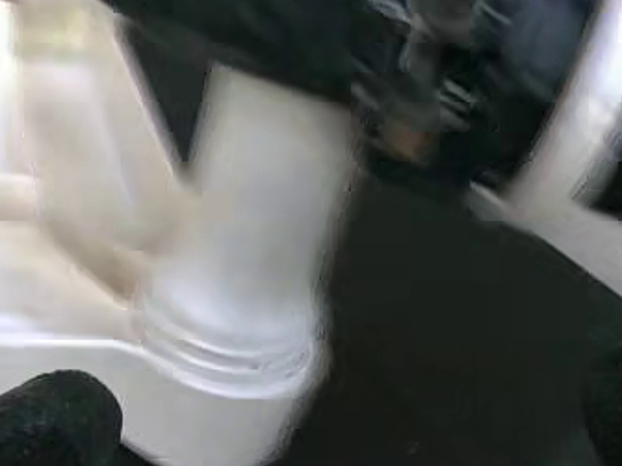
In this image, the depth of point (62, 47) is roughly 422 millimeters.
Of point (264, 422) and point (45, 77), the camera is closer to point (264, 422).
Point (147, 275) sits 266 millimeters from the camera.
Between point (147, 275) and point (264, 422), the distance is 66 millimeters.
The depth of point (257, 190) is 219 millimeters.
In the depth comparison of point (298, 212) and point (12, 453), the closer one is point (12, 453).
